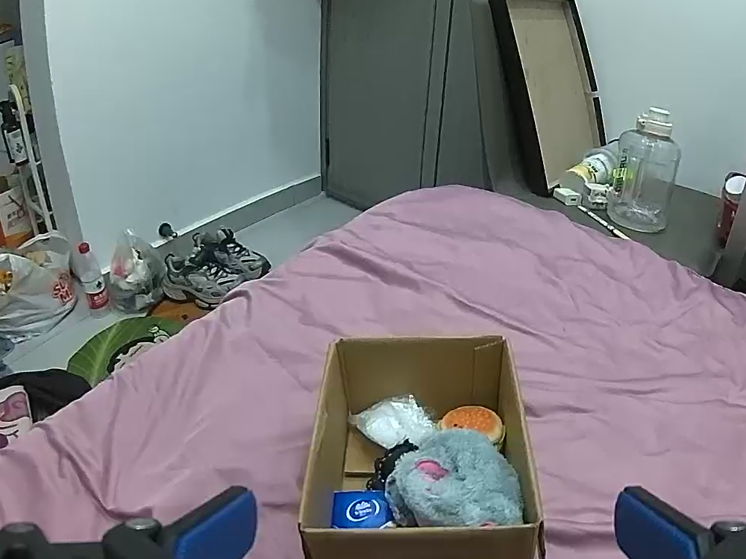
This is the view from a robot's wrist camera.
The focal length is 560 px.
<question>If the cardboard box at column 445, row 371 is your reference, is the bottle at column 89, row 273 up or down in this image?</question>
<answer>up</answer>
<question>Which direction, right or left, gets the cardboard box at column 445, row 371 over to the bottle?</question>
<answer>left</answer>
<question>Would a finger opening of 4 cm be wide enough for the grey plush toy? Reply YES or NO.</question>
<answer>NO</answer>
<question>Getting the grey plush toy to the bottle means moving it which way on screen, right or left?</question>
<answer>left</answer>
<question>With the bottle as the reference, is the grey plush toy down or up on screen?</question>
<answer>down</answer>
